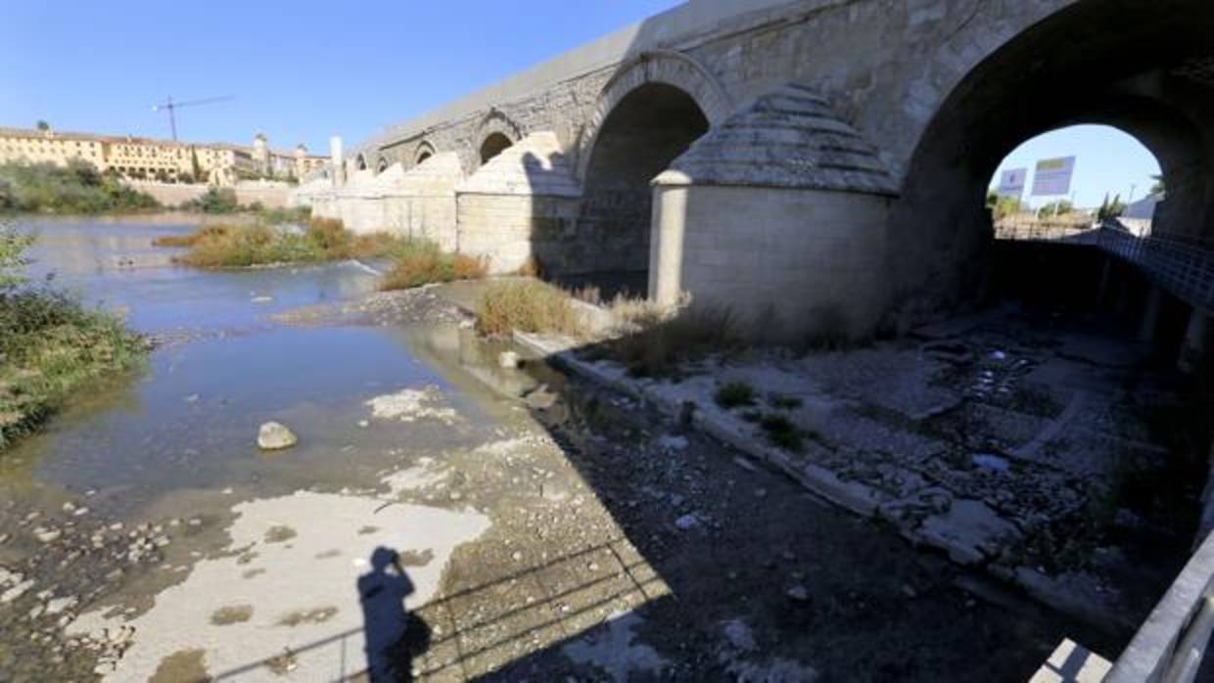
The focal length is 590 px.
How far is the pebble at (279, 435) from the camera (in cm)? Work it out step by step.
Edges: (256, 437), (297, 437)
Real size ~ 33.3 cm
Size in the image = 297 - 256 = 41 px
Depth = focal length * real size / size in the image = 590 * 33.3 / 41 = 479.2 cm
